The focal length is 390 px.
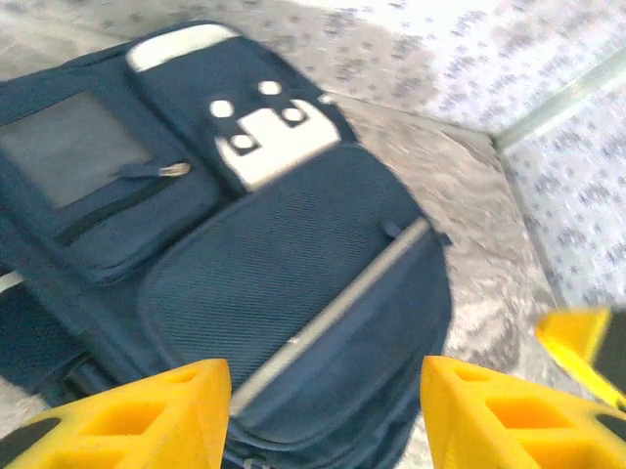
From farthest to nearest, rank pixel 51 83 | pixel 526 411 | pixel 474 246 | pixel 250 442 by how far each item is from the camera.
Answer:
1. pixel 474 246
2. pixel 51 83
3. pixel 250 442
4. pixel 526 411

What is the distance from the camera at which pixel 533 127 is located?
763 millimetres

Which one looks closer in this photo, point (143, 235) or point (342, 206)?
point (143, 235)

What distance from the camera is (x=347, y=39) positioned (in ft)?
1.69

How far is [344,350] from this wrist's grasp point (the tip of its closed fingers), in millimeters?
180

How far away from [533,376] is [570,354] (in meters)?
0.40

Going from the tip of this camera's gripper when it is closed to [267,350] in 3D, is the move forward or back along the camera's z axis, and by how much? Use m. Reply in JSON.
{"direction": "forward", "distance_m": 0.155}

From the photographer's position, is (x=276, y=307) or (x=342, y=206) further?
(x=342, y=206)

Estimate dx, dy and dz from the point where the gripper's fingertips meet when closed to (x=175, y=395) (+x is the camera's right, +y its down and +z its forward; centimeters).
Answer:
(-2.8, -0.5, -2.2)

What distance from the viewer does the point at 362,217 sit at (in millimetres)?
317

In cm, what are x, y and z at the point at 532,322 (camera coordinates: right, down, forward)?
(33.9, 13.9, 60.1)

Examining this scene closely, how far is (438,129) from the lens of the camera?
27.31 inches

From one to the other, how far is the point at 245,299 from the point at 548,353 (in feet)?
1.78

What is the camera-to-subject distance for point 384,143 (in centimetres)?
59.8

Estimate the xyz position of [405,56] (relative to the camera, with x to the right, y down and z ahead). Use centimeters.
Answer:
(12.9, -26.4, 56.3)

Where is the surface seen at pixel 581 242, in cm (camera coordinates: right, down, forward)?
(47.3, 1.4, 68.1)

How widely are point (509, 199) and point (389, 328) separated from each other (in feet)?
1.78

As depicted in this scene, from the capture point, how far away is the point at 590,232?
0.67 m

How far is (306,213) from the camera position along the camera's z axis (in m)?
0.30

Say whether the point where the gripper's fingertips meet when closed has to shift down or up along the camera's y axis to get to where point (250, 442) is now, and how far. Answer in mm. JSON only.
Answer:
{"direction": "down", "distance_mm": 89}

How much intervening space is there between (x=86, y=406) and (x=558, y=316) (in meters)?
0.26

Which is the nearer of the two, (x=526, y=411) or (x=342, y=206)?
(x=526, y=411)

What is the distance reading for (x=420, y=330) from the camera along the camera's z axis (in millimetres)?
305

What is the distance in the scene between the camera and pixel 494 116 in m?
0.75

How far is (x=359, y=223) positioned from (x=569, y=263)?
1.898 ft

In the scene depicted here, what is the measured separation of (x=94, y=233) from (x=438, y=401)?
0.24 metres

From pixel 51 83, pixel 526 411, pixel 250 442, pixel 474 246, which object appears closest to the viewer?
pixel 526 411
